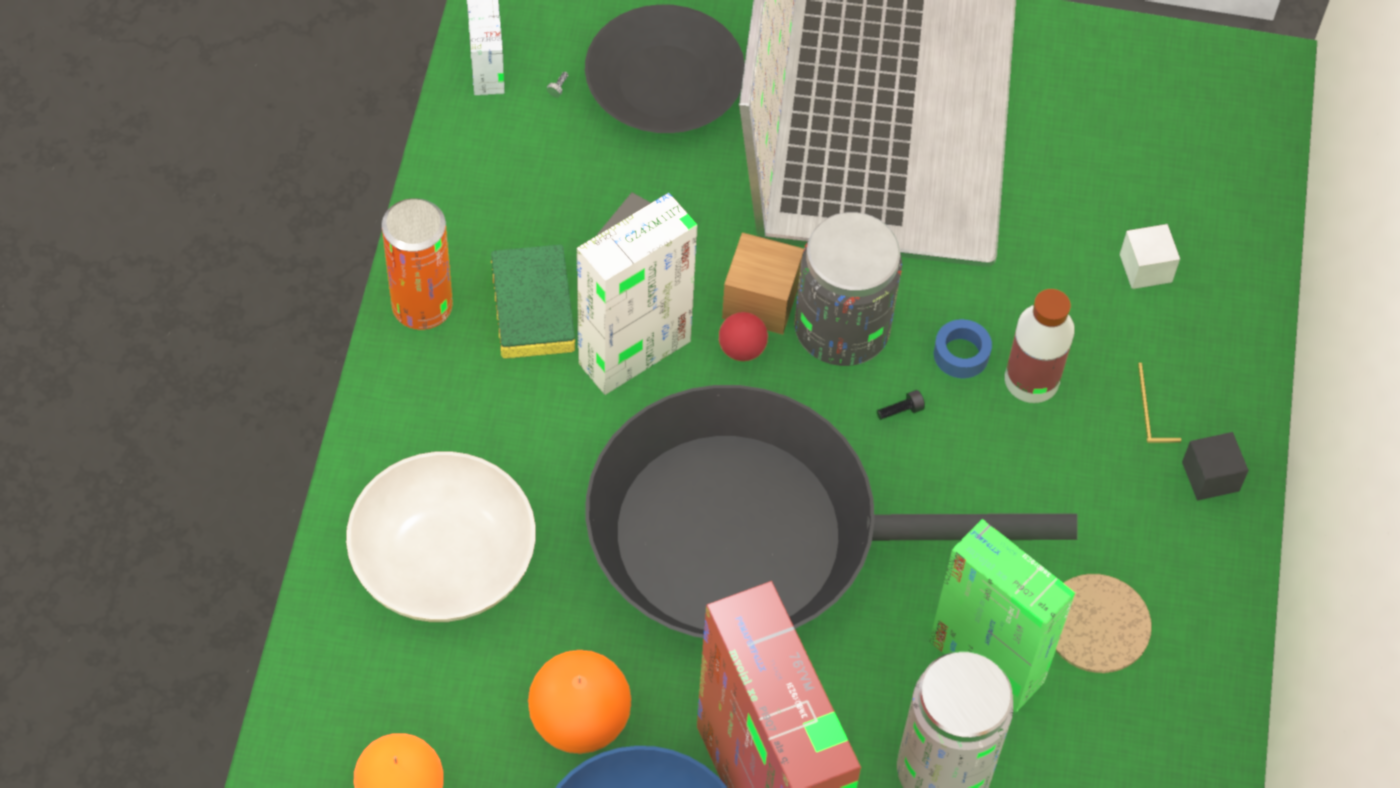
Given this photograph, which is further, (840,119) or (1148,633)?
(840,119)

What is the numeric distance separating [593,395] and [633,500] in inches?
4.36

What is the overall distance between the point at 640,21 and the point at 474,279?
12.36 inches

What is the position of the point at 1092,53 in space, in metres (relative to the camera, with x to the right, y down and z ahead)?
(0.370, -0.321, 2.526)

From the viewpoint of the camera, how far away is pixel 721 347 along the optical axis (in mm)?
2327

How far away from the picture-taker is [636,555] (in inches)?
88.14

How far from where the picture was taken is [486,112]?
8.100 feet

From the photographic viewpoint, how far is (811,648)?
2.21 metres

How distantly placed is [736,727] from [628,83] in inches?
28.44

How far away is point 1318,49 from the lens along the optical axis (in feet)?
8.30

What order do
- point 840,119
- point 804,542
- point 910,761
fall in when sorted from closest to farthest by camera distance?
point 910,761 → point 804,542 → point 840,119

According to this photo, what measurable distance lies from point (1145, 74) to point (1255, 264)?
22.6cm

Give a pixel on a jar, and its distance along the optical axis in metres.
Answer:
[956,723], 2.010 metres

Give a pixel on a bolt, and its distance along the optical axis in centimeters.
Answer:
(556, 86), 246.9 centimeters

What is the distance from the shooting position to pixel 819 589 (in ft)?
7.31

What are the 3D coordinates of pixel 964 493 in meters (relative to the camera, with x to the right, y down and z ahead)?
(0.226, 0.085, 2.283)

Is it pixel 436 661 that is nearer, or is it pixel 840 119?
pixel 436 661

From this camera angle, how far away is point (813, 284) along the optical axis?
7.406 feet

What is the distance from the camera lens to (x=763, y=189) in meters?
2.36
